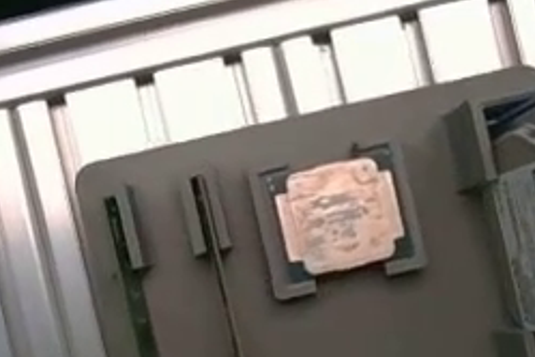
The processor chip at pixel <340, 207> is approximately 5.0 cm in width.
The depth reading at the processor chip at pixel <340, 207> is 35.0 cm.
